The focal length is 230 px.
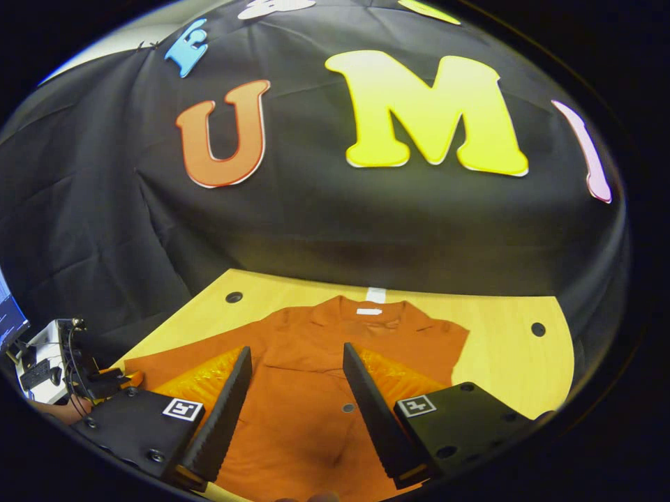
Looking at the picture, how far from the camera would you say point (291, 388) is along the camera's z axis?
12.52 inches

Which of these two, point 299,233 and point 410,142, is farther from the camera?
point 299,233

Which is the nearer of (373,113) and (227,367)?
(227,367)

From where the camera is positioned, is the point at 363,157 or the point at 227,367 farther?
the point at 363,157

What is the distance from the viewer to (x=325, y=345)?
1.384 feet

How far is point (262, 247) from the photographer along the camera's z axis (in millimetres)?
599

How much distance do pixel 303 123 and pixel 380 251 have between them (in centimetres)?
35.6

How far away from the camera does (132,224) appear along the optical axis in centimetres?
53.8

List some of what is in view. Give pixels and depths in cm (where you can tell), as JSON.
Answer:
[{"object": "table", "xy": [511, 363]}, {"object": "white label", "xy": [368, 312], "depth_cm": 52.0}]

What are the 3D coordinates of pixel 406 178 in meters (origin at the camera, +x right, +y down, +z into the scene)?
(0.139, -0.152, 0.388)

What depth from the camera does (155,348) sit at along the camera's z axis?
0.40 meters

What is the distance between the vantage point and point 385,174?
0.40 metres

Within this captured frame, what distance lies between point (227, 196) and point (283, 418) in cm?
56.5

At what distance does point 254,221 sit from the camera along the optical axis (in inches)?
20.88

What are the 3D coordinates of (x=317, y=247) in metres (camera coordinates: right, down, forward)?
(-0.043, -0.011, 0.543)

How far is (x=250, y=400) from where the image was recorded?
0.943 feet

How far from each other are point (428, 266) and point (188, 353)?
0.62 m

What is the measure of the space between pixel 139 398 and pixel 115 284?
0.92 metres
